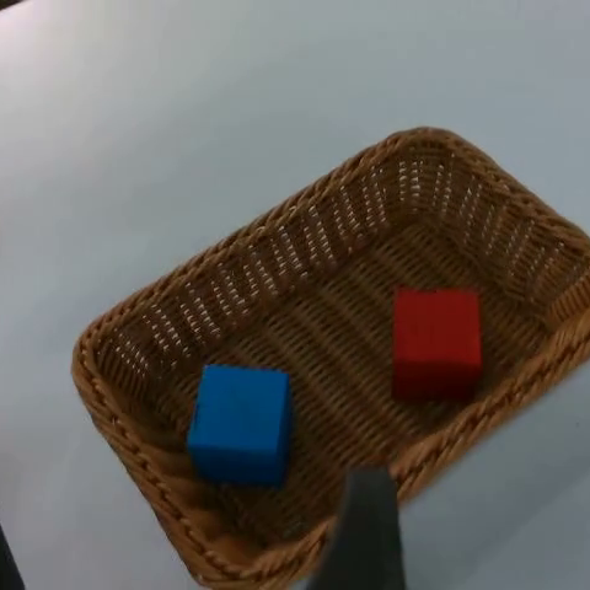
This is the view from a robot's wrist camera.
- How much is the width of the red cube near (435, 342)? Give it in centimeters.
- Around 5.0 centimeters
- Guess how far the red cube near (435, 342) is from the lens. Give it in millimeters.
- Around 427 millimeters
